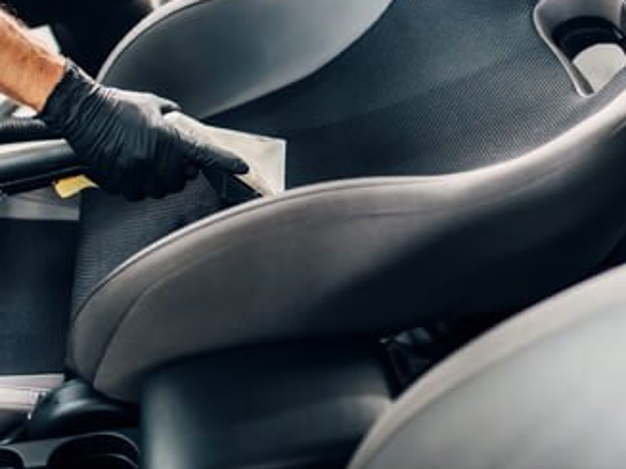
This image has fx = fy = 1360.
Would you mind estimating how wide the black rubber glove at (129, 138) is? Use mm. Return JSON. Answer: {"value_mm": 89}
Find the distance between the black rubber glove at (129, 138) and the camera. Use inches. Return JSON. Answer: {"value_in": 45.8}
